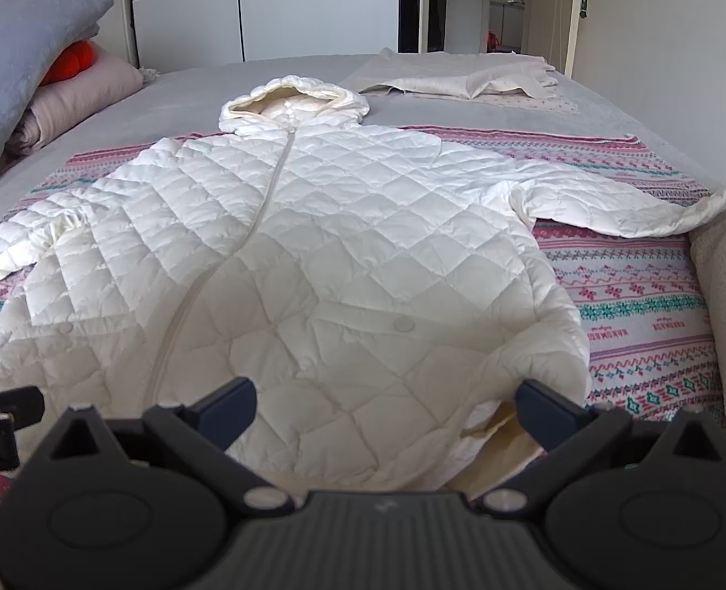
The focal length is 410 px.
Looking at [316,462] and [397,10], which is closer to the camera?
[316,462]

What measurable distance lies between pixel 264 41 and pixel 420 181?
2085 mm

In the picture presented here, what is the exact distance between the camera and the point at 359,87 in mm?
840

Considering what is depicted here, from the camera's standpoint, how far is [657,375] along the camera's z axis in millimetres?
240

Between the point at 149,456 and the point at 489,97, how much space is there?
3.096ft

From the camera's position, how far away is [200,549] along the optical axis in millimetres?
44

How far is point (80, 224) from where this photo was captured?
376 millimetres

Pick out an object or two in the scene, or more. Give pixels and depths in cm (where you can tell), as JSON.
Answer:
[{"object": "patterned blanket", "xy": [643, 316], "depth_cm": 28.6}, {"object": "white quilted hooded coat", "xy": [325, 261]}, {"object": "pale cloth", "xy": [462, 80], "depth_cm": 81.5}]

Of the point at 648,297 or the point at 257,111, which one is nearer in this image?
the point at 648,297

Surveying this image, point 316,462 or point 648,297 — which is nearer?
point 316,462

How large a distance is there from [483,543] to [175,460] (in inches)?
2.29

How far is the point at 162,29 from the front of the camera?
1863 millimetres

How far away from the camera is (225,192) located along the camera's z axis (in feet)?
1.264

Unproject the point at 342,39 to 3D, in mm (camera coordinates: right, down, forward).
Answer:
(-129, -1389, 1911)

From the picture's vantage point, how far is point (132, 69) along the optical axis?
3.717ft

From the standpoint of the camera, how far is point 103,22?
5.200 feet

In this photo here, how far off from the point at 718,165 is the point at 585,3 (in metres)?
1.219

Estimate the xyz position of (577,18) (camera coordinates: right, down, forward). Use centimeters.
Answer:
(109.9, -144.6, 154.7)
